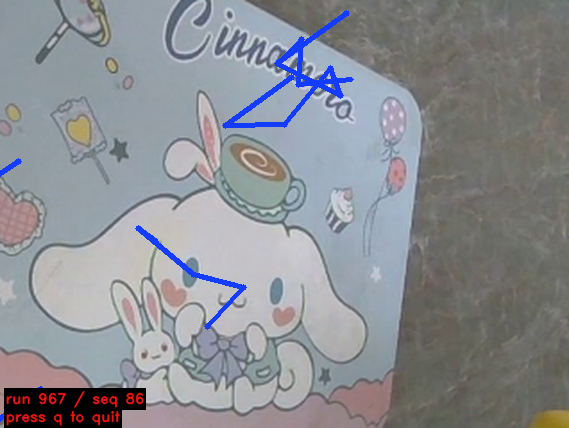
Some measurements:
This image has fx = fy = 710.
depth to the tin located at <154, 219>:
18 centimetres
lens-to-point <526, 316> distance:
51 centimetres
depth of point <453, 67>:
44 centimetres
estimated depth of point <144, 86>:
18 centimetres
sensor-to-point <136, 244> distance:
18 centimetres
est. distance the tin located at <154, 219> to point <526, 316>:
38 centimetres
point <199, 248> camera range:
20 centimetres
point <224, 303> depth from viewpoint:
20 centimetres
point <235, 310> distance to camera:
21 centimetres
